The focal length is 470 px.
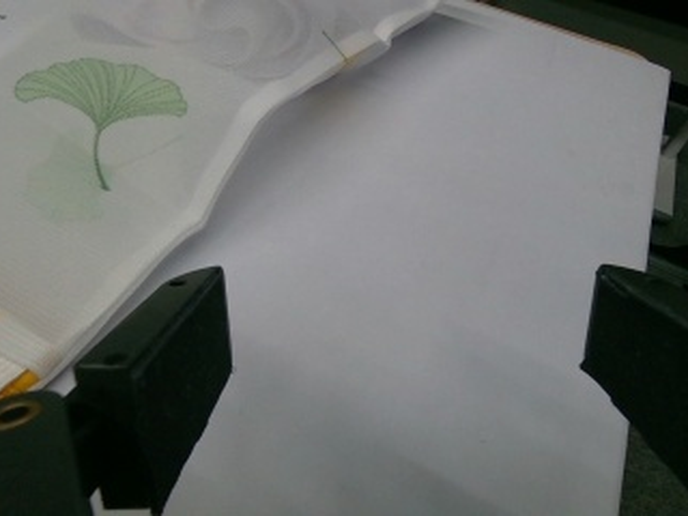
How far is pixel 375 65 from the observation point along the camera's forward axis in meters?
0.28

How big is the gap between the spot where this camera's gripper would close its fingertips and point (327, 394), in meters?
0.05

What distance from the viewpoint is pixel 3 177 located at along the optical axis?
0.18 m

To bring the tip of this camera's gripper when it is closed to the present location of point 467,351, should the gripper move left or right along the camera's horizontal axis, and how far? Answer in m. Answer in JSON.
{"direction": "right", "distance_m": 0.027}

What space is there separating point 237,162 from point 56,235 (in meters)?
0.07

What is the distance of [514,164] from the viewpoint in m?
0.23

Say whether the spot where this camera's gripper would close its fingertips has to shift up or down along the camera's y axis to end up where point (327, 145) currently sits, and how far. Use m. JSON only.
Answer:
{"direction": "up", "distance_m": 0.061}

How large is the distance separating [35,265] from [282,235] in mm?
81

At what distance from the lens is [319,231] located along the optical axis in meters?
0.18

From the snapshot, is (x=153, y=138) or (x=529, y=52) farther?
(x=529, y=52)

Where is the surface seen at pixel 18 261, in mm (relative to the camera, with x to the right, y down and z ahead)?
(-105, 1, 155)

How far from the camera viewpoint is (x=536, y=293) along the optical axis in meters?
0.17

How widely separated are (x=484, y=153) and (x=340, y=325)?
0.13m

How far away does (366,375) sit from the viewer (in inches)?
5.67

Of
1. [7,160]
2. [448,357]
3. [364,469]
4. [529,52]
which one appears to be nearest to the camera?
[364,469]

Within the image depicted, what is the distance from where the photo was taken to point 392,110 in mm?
247

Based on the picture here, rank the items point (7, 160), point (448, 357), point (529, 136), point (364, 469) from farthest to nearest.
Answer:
point (529, 136) > point (7, 160) > point (448, 357) > point (364, 469)

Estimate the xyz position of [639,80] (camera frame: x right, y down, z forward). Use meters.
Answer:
(0.209, -0.125, 0.318)

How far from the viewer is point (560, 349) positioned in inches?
6.23

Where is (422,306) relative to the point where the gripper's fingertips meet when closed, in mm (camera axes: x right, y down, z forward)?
(13, 9, 52)

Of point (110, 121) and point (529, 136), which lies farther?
point (529, 136)

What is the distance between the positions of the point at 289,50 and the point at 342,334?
0.15 m

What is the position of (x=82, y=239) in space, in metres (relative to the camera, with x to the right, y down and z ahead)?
(-0.089, -0.006, 0.163)

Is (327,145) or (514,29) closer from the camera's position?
(327,145)

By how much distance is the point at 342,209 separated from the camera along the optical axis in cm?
19.2

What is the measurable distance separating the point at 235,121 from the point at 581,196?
16.1 centimetres
